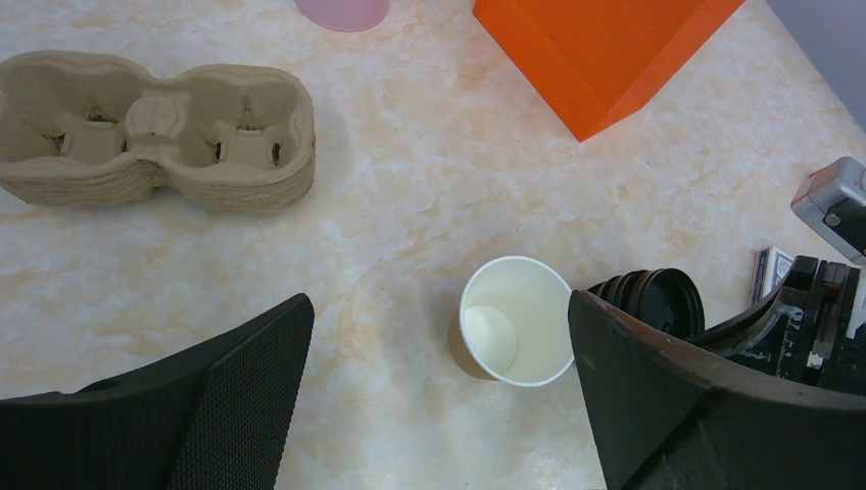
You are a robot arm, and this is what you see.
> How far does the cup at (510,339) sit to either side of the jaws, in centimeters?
Right by 6.0 cm
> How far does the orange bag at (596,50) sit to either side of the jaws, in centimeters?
Right by 14.8 cm
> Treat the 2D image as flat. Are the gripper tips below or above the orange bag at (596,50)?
Below
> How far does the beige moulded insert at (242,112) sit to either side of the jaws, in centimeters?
Left by 15.9 cm
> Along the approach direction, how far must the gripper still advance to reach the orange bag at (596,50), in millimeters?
328 mm
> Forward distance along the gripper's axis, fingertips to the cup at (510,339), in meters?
0.102 m
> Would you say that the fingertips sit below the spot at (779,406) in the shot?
No
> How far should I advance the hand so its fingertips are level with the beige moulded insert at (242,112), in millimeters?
226 mm
